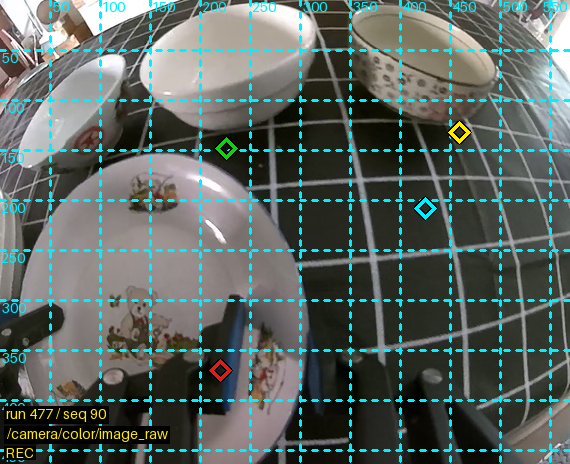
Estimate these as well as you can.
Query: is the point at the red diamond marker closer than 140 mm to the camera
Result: Yes.
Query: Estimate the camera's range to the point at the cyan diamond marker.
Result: 120 mm.
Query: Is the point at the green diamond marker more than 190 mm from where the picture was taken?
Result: No.
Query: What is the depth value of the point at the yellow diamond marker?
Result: 135 mm.
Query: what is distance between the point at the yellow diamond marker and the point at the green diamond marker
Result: 142 mm.
